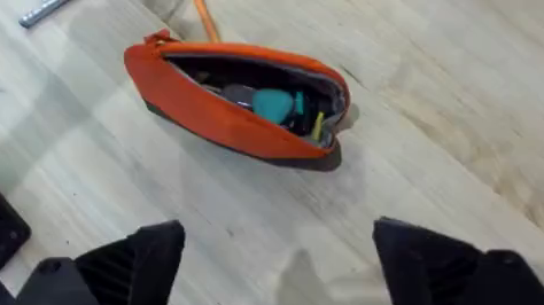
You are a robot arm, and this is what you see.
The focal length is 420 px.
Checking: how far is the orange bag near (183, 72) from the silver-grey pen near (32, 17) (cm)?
28.3
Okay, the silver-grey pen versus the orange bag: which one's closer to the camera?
orange bag
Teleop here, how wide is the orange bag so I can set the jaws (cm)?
9.9
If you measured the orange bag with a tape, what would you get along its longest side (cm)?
21.7
